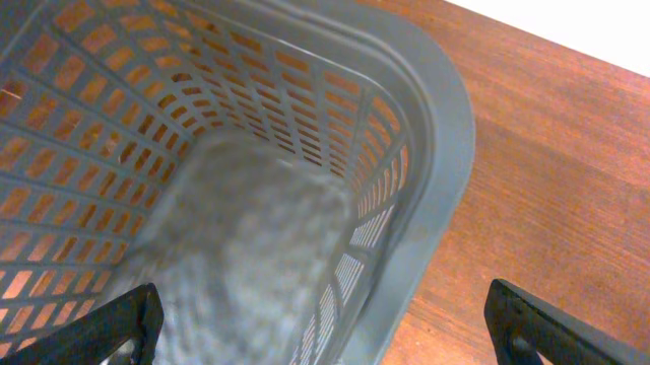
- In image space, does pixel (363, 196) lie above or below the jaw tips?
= above
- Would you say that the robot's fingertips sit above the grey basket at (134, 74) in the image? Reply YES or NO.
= NO
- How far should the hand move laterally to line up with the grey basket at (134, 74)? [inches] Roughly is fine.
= left 7
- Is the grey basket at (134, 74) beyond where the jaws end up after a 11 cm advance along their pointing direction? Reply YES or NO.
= YES
